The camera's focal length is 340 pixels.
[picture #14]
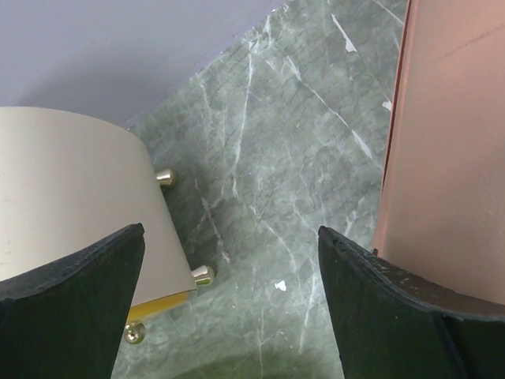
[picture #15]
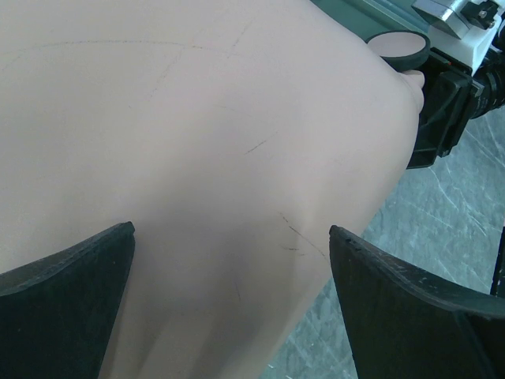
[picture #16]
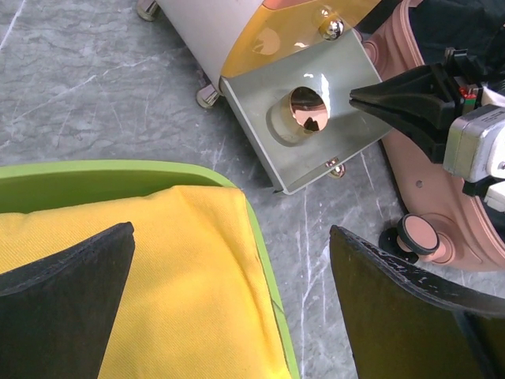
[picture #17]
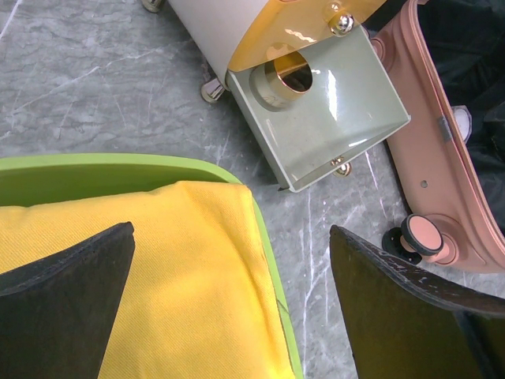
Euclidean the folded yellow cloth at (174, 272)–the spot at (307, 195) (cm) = 22.2
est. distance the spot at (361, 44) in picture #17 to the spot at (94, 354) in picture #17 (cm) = 42.4
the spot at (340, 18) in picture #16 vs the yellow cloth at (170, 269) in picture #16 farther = spot at (340, 18) in picture #16
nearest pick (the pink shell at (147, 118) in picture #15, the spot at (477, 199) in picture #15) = pink shell at (147, 118) in picture #15
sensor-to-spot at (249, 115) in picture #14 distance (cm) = 38.4
